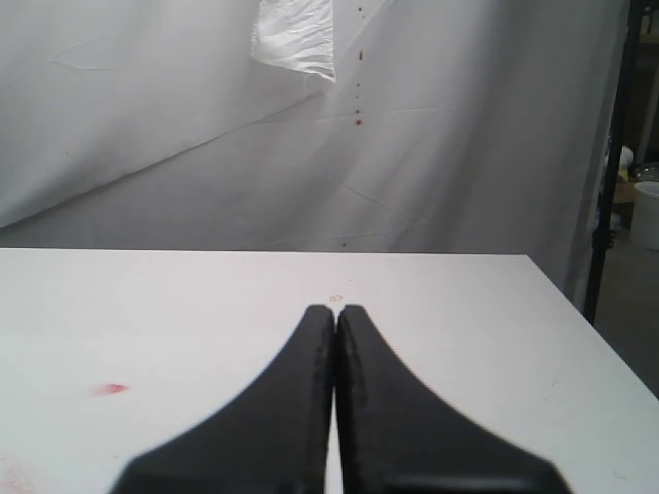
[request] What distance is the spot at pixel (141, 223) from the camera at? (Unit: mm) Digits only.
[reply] 993
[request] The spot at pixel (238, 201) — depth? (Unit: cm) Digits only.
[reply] 98.2
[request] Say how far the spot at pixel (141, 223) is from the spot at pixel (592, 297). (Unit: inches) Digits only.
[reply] 36.6
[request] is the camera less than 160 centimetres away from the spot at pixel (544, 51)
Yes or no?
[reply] Yes.
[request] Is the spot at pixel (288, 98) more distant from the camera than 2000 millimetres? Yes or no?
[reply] No.
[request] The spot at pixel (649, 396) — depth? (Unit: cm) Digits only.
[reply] 45.4
